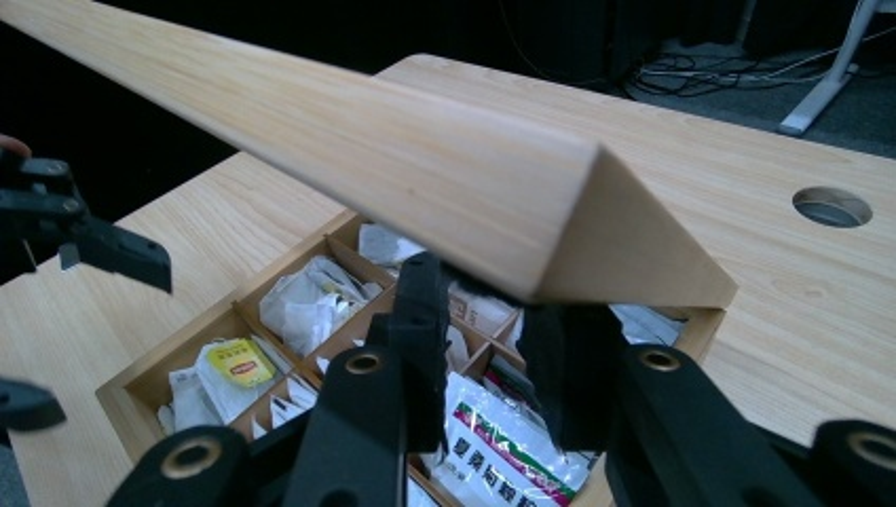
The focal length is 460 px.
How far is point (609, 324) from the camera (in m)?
0.076
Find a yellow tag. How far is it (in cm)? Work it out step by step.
Pixel: (237, 360)
Opposite edges: (225, 377), (255, 347)
Size in pixels = sqrt((255 - 225)**2 + (377 - 347)**2) = 42 px
Physical size ~ 2.3 cm
Depth = focal length * physical size / size in pixels = 460 * 2.3 / 42 = 25.2 cm
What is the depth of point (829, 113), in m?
1.495
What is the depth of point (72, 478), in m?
0.285
